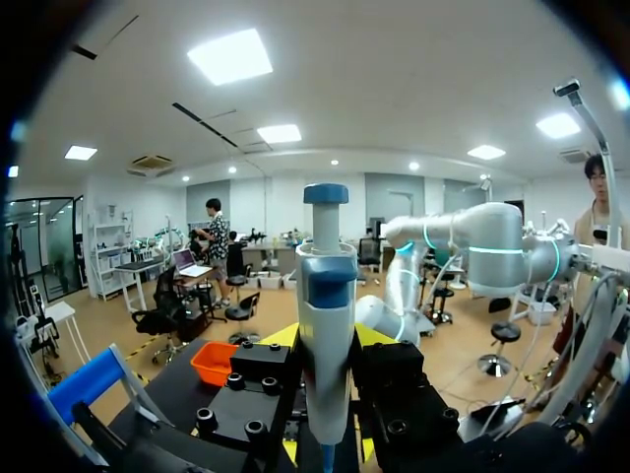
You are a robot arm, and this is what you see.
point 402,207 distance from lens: 527 cm
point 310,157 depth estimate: 385 cm
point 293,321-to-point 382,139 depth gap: 55 cm
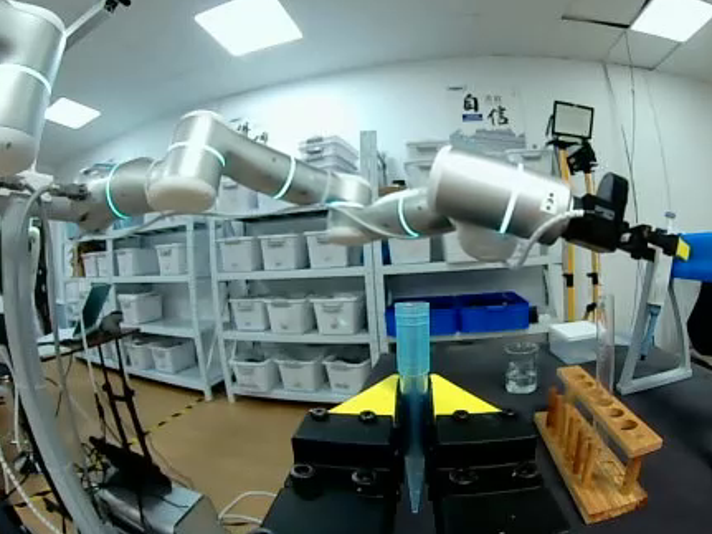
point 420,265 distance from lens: 200 cm
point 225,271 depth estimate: 238 cm
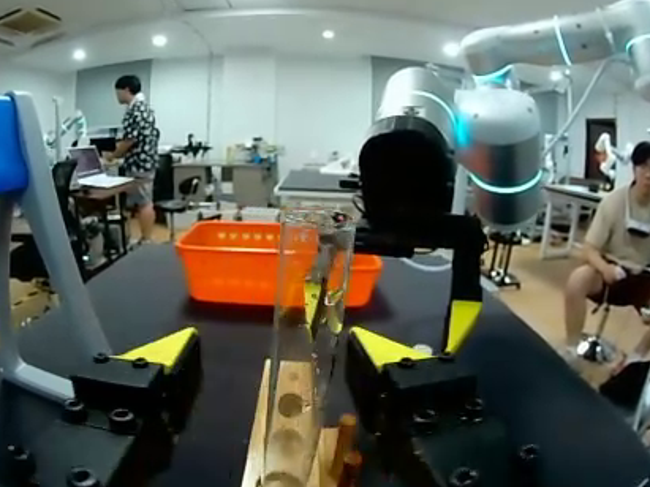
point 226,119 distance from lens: 469 cm
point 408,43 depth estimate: 408 cm
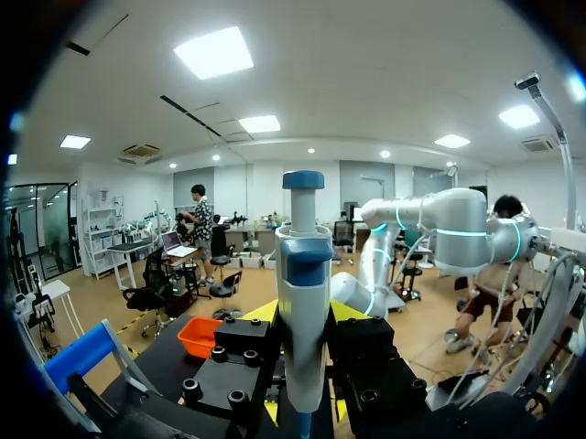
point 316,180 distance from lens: 8 cm
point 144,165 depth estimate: 342 cm
